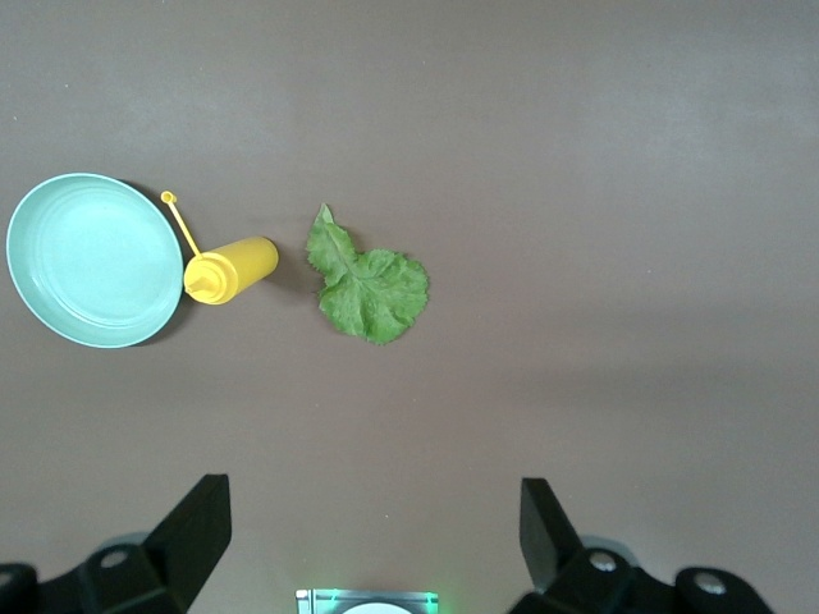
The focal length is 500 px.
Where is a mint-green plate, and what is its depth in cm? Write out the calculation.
Location: (92, 261)
Endpoints: (95, 174), (95, 347)
Size in pixels = 347 - 174 = 173 px
Physical size ≈ 19.7 cm
Distance = focal length · physical size / size in pixels = 500 · 19.7 / 173 = 56.9 cm
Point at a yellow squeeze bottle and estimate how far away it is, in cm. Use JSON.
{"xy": [233, 271], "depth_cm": 43.7}
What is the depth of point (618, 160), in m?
0.535
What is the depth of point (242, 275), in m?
0.458
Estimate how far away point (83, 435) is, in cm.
63.1
